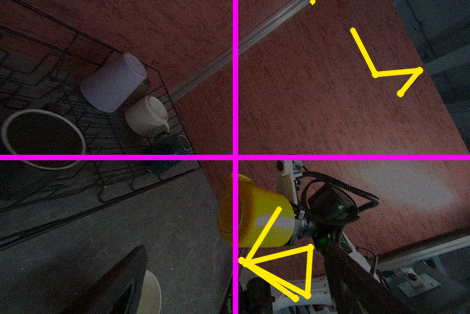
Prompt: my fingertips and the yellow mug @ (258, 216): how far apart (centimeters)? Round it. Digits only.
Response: 15

